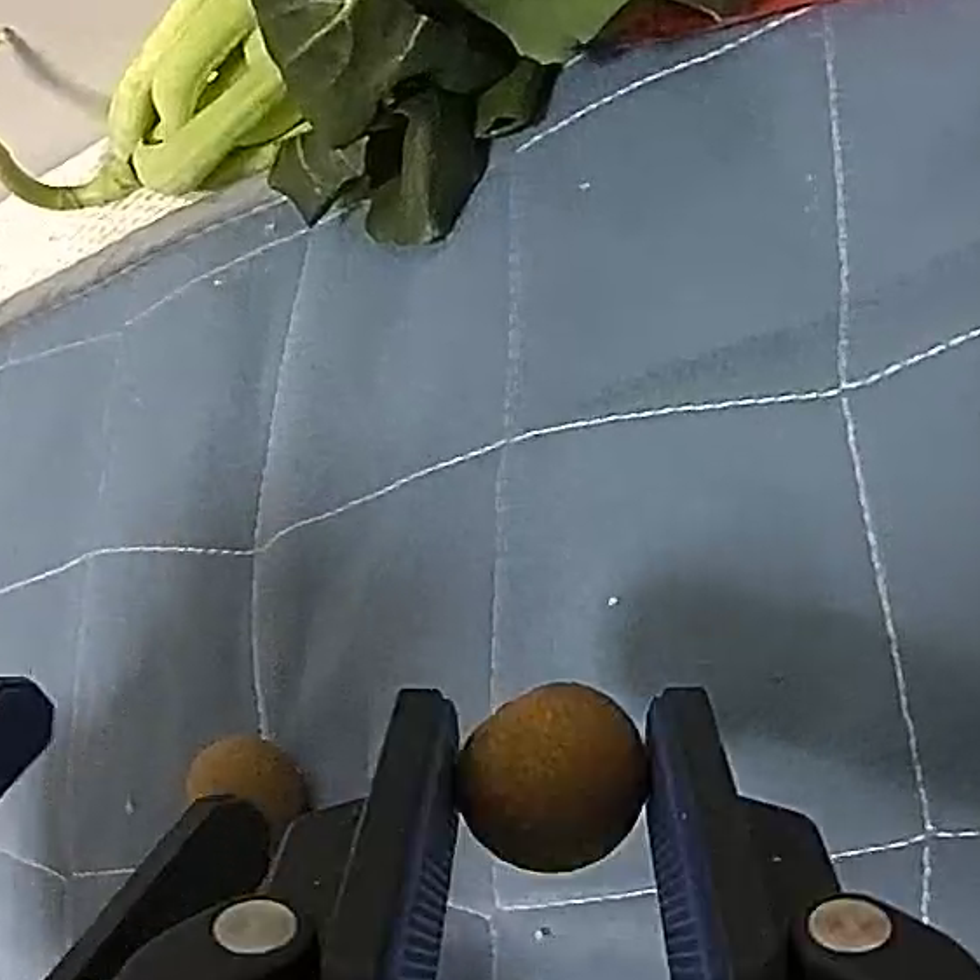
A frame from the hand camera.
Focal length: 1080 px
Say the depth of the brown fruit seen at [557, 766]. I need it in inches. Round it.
4 inches
